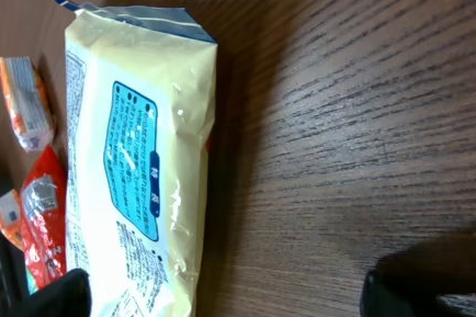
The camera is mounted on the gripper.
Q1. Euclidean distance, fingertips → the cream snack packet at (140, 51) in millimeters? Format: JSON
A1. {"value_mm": 83}

